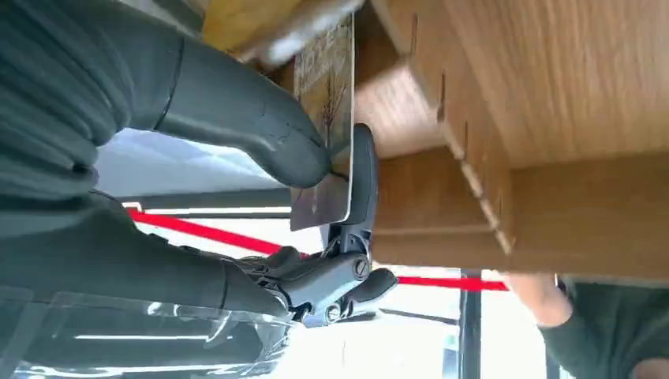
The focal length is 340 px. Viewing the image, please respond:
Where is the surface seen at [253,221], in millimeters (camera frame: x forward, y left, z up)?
(3476, 830, -300)

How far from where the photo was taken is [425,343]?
10.029ft

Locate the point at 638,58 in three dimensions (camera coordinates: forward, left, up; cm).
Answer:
(13.6, -12.2, 5.4)

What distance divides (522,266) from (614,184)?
0.06m

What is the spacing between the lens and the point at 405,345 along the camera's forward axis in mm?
3144

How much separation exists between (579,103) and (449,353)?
3251mm

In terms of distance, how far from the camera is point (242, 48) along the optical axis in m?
0.14

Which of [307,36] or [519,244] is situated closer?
[307,36]

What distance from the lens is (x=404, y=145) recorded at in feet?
0.71

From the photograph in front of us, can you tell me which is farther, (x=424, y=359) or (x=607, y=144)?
(x=424, y=359)

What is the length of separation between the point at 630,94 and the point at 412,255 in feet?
0.46

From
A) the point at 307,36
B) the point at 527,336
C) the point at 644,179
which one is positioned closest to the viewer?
the point at 307,36

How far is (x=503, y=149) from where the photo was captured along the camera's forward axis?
0.627 ft

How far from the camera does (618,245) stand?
165mm

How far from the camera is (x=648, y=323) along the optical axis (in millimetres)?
659

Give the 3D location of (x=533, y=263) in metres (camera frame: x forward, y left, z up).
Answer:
(0.184, -0.107, -0.039)

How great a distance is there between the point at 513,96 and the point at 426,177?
0.06 meters

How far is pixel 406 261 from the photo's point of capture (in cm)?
22.8

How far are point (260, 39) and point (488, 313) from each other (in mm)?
3266

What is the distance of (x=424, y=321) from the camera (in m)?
3.11

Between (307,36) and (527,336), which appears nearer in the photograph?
(307,36)

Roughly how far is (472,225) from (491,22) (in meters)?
0.10

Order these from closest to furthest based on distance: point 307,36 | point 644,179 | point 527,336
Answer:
point 307,36
point 644,179
point 527,336
